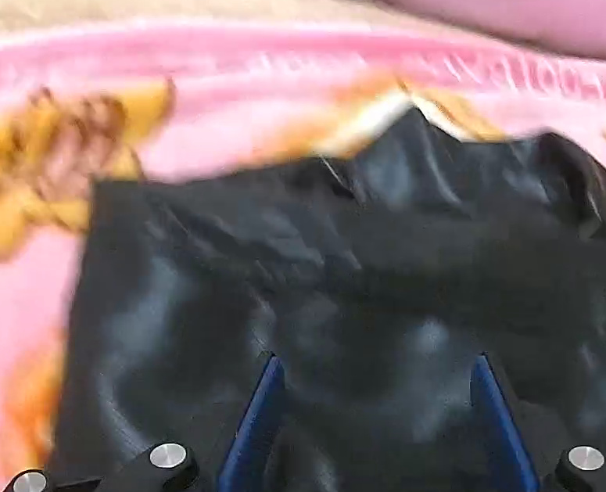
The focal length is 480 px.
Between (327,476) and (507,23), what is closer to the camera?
(327,476)

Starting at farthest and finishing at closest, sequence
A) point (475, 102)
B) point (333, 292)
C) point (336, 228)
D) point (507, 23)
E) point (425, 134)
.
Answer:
point (507, 23), point (475, 102), point (425, 134), point (336, 228), point (333, 292)

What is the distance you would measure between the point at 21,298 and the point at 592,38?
30.68 inches

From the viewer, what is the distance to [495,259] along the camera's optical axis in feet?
0.621

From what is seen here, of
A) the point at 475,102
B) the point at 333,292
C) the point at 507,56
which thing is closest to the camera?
the point at 333,292

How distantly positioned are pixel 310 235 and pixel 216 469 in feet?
0.394

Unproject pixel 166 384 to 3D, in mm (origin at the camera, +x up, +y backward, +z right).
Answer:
(-43, -145, -44)

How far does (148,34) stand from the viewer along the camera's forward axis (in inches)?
18.79

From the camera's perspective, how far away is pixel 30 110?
31.6cm

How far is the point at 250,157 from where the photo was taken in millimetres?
311

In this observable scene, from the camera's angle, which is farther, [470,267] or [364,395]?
[470,267]

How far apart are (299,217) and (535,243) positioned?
106 millimetres

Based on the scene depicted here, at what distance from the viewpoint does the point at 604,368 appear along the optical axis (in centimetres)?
16.3

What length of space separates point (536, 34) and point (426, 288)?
2.131ft

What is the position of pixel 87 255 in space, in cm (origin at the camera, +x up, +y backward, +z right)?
(-0.4, -19.4, -9.4)

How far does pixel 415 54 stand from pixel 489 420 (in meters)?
0.447

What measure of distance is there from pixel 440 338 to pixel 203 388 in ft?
0.272

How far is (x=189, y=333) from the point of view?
0.160 m

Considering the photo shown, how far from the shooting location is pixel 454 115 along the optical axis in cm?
38.1

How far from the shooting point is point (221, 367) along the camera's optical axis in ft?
0.497

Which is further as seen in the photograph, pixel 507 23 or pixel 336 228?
pixel 507 23

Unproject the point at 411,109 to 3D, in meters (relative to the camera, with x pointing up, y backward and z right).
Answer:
(0.087, -0.292, 0.067)

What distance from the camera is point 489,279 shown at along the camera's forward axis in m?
0.183
